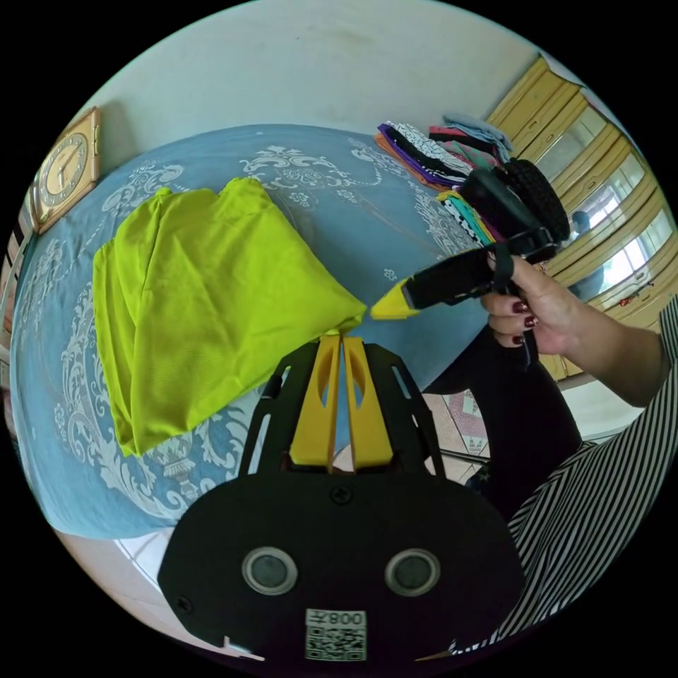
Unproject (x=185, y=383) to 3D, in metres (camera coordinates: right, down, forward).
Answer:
(-0.204, 0.050, 0.208)

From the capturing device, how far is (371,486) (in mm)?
49

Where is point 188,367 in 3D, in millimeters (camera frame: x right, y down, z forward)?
(-201, 30, 214)

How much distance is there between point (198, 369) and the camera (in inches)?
8.59

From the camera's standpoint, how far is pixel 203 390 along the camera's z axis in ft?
0.71

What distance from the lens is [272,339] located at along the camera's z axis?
9.84 inches

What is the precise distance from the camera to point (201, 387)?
217 mm

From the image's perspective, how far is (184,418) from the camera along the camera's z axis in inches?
7.81

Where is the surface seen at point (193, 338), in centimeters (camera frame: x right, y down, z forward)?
(-18.3, -0.8, 20.5)

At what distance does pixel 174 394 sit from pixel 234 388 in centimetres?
8.5

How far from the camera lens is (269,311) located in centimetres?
26.0

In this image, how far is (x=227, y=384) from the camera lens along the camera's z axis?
23.2 centimetres

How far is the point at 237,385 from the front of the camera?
0.24 m
